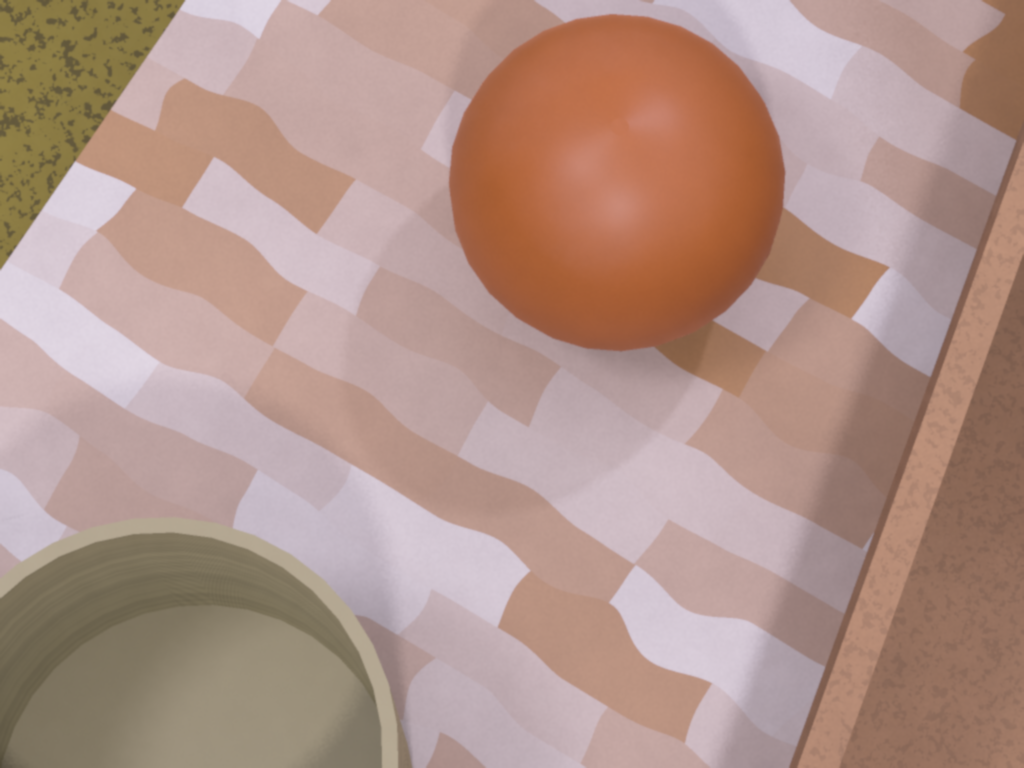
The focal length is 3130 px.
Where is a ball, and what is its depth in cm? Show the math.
Location: (617, 182)
Endpoints: (593, 16), (641, 348)
Apparent span = √((641 − 593)² + (348 − 16)²) = 335 px
Real span ≈ 7.0 cm
Depth = focal length × real span ÷ apparent span = 3130 × 7.0 ÷ 335 = 65.4 cm
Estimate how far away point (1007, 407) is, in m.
0.683
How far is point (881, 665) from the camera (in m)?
0.669
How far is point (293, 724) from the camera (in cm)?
66.6
